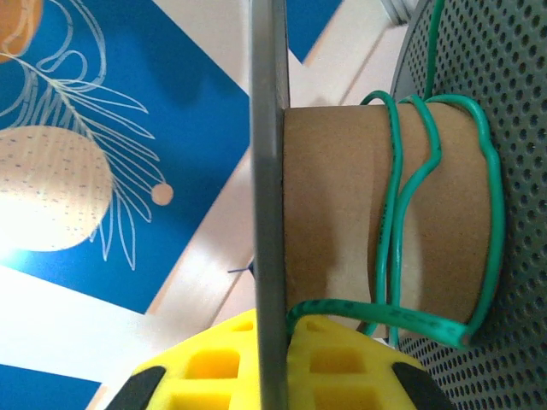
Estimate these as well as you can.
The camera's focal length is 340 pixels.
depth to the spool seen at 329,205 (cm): 9
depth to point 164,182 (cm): 54
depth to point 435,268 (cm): 9
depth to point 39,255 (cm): 46
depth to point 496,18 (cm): 10
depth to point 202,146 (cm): 57
